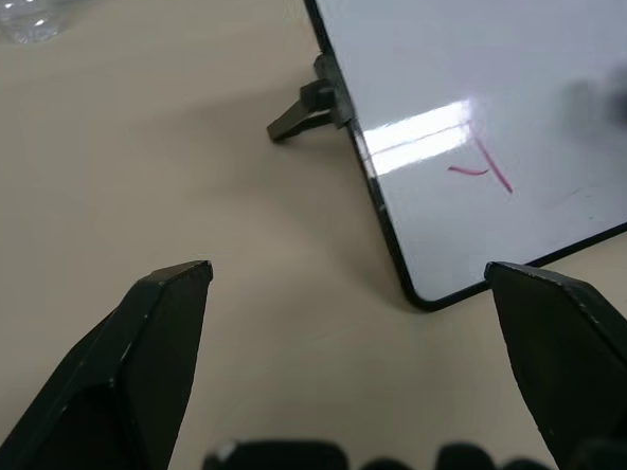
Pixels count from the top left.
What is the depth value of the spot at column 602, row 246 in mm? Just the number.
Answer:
214
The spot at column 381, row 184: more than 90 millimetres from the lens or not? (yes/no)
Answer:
yes
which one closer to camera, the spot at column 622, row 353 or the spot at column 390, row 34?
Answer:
spot at column 622, row 353
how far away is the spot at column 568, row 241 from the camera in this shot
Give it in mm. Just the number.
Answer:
198
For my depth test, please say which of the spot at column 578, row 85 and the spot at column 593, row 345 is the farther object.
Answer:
spot at column 578, row 85
